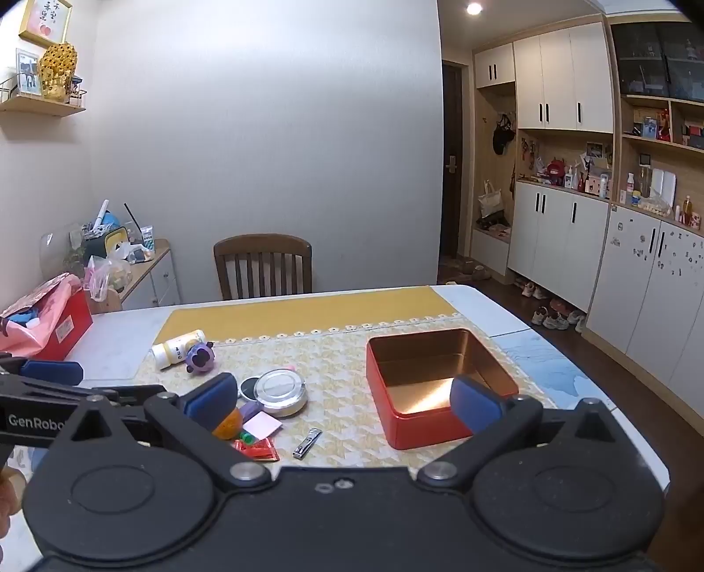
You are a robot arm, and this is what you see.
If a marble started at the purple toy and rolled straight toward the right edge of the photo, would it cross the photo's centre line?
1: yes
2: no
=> 1: yes
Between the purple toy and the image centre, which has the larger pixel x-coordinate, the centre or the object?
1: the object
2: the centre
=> 2: the centre
